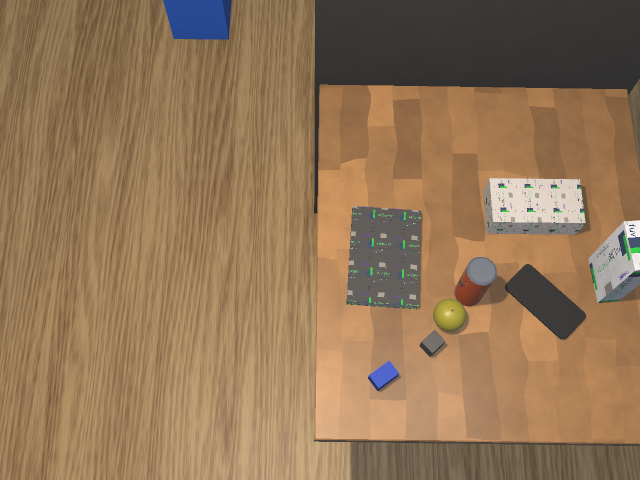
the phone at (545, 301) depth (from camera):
1.46 m
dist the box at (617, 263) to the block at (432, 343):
0.36 m
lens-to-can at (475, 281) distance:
1.34 m
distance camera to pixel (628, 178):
1.57 m
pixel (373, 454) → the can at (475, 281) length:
0.85 m
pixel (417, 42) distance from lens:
1.50 m
